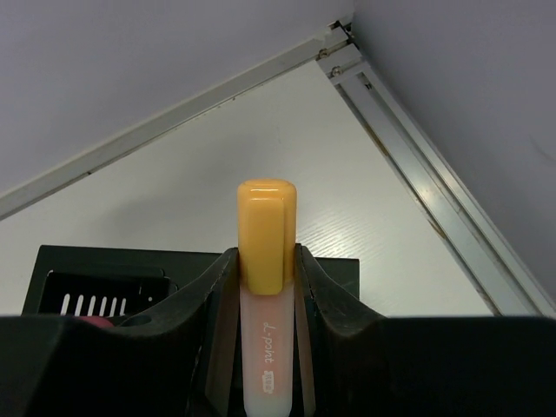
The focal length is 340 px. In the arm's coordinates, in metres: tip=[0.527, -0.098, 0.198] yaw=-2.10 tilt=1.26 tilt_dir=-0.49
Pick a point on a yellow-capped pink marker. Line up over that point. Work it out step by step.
Yellow-capped pink marker: at (267, 201)
Where the gripper would land: (267, 255)
Gap right in the image: about 0.004 m
Gap up in the image: about 0.015 m
Image right, in the arm's axes = (cos(yaw), sin(yaw)) = (cos(-2.10), sin(-2.10)) = (-0.505, -0.863)
Image up, in the arm's axes = (-sin(yaw), cos(yaw)) = (0.863, -0.505)
Move = gap right * image right + gap up * image up = 0.004 * (-0.505, -0.863) + 0.015 * (0.863, -0.505) = (0.011, -0.011) m
Goal = tip + move = (0.527, -0.098) + (0.011, -0.011) = (0.538, -0.109) m
Length of the move = sqrt(0.011^2 + (-0.011)^2) = 0.016 m
Lined up to begin with (within 0.02 m)? 0.016 < 0.02, so yes
